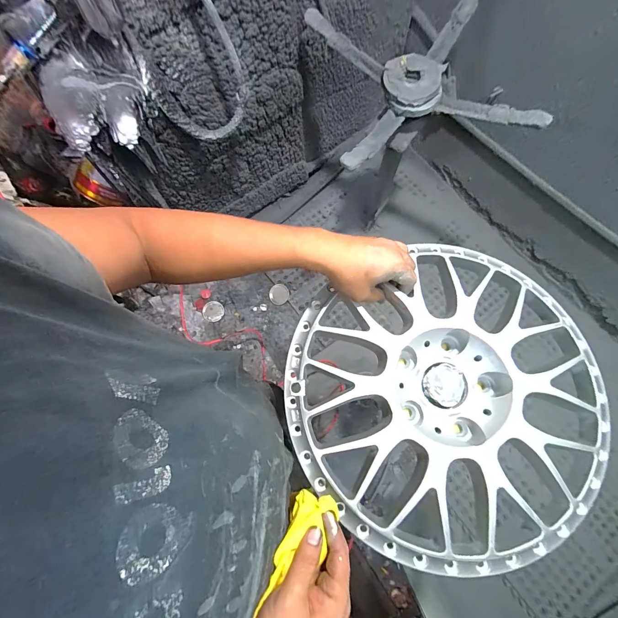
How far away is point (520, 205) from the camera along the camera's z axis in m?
1.433

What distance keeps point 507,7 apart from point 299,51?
795 mm

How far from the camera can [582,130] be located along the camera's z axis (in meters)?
1.156

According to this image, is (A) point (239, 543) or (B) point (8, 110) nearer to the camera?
(A) point (239, 543)

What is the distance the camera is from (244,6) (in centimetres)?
81.4

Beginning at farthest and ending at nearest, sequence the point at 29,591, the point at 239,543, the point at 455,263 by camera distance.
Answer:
the point at 455,263 → the point at 239,543 → the point at 29,591

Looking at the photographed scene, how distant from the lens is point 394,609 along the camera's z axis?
3.734ft

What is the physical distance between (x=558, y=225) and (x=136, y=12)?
1634 mm

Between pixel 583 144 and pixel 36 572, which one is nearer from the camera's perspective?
pixel 36 572

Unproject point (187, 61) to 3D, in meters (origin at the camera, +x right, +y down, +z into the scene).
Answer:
(-0.315, -0.644, 0.812)

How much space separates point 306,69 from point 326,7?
17.5 cm

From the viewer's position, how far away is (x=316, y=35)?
1.019 m

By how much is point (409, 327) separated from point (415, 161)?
61.44 inches

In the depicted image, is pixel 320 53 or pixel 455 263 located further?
pixel 320 53

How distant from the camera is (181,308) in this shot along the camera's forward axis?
1.480 metres

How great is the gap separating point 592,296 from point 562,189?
0.483m

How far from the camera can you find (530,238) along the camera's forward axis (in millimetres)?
1472

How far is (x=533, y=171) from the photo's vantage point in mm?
1299

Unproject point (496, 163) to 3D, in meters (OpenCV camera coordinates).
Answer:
(0.841, -0.653, 1.403)

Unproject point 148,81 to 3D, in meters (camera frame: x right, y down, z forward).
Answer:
(-0.382, -0.542, 0.745)

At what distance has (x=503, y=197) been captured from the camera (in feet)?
4.815

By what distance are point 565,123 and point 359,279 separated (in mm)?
1379

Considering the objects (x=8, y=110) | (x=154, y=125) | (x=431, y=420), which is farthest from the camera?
(x=8, y=110)
